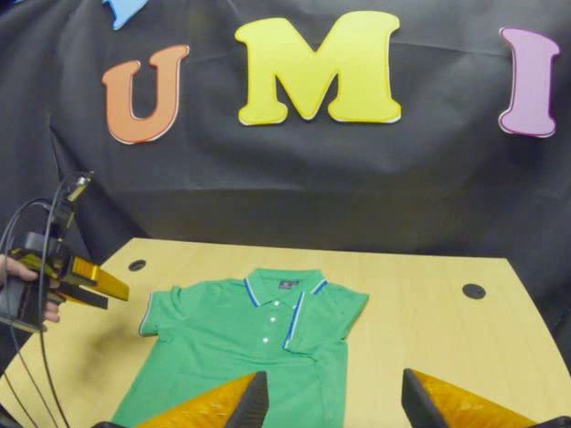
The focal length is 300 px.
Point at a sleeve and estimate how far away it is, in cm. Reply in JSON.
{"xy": [327, 313], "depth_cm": 53.2}
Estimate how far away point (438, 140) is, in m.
0.558
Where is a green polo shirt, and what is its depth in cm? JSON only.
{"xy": [267, 322], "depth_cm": 51.9}
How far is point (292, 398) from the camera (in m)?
0.374
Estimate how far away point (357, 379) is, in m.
0.406
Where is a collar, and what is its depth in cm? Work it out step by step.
Location: (311, 281)
Endpoints: (246, 289), (321, 274)
Size in the image = sqrt((321 - 246)^2 + (289 - 274)^2) = 76 px
Physical size ≈ 16.7 cm
Depth = focal length * physical size / size in the image = 300 * 16.7 / 76 = 65.9 cm
